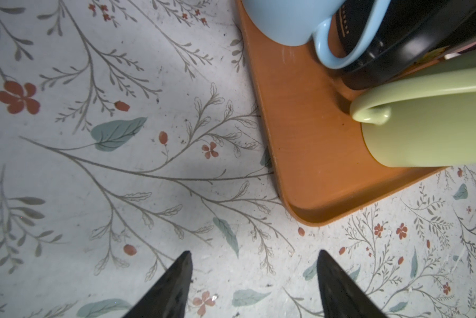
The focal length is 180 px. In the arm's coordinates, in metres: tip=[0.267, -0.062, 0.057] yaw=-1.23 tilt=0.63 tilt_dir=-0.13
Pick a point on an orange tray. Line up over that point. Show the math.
Orange tray: pixel (310, 165)
Spot straight below the gripper: (233, 234)
Offset right in the picture ≈ 0.068 m
Offset up in the picture ≈ 0.051 m
Picture right, in the arm's axes = (cos(yaw), sin(yaw)) = (cos(-1.23), sin(-1.23)) = (0.334, -0.942)
Picture up, in the arm's axes = (-sin(yaw), cos(yaw)) = (0.942, 0.334)
Move = offset right · picture right + offset up · picture up = 0.068 · (0.334, -0.942) + 0.051 · (0.942, 0.334) = (0.071, -0.047) m
Goal = tip + move = (0.267, -0.062) + (0.071, -0.047) = (0.338, -0.109) m
Distance to move = √(0.071² + (-0.047)²) = 0.085 m
Lined up before moving (within 0.02 m)? 0.085 ≥ 0.02, so no
